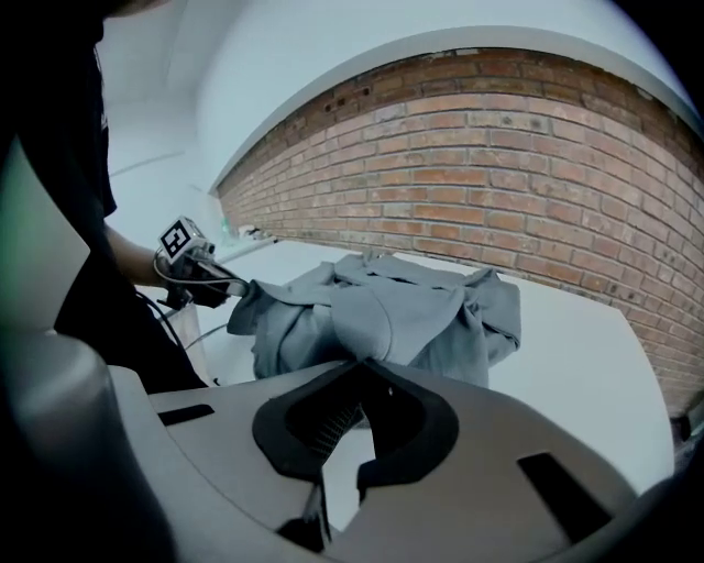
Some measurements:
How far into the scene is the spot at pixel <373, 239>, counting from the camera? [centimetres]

69.9 cm

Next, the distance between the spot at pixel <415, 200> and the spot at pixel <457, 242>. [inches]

8.0 in

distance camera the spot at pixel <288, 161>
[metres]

0.772 m

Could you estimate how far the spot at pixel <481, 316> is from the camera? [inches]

9.5 in

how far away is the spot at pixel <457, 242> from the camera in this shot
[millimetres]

509 mm

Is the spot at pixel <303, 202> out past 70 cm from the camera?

yes

